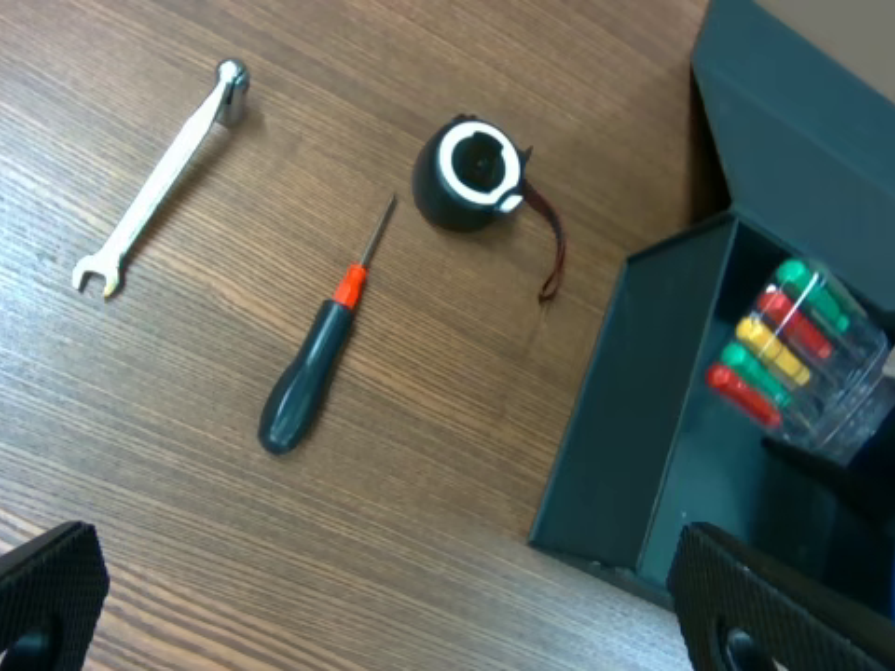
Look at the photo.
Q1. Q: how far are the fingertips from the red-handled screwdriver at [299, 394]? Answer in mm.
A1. 190 millimetres

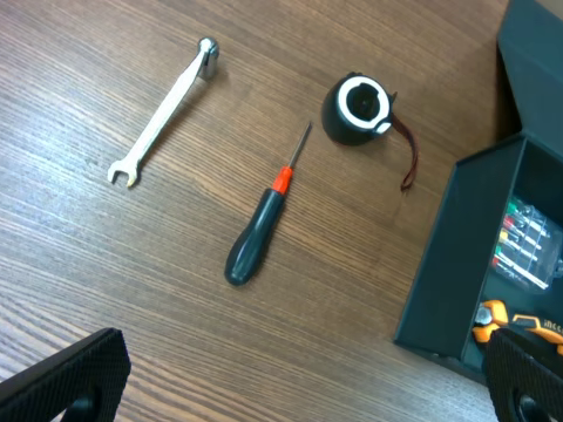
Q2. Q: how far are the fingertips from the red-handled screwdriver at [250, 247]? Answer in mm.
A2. 190 millimetres

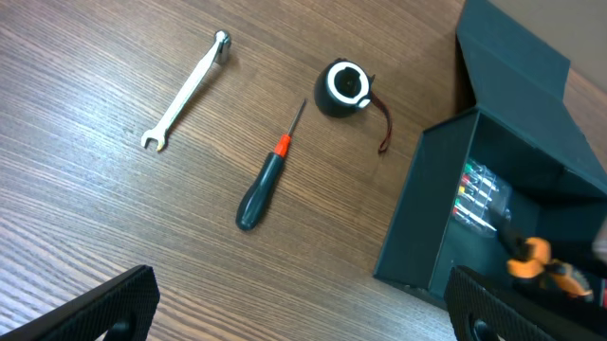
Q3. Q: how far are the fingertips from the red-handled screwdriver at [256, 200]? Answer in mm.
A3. 190 millimetres

